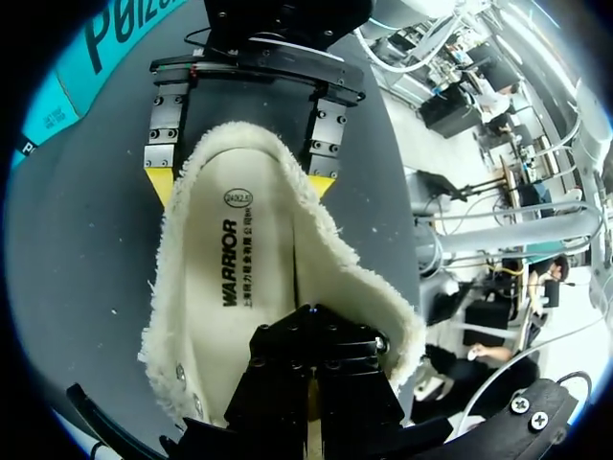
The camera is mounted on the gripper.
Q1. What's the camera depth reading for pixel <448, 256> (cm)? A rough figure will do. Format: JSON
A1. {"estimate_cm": 94}

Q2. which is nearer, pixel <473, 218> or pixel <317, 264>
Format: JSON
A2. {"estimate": "pixel <317, 264>"}

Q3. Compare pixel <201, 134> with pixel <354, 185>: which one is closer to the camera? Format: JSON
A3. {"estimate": "pixel <201, 134>"}

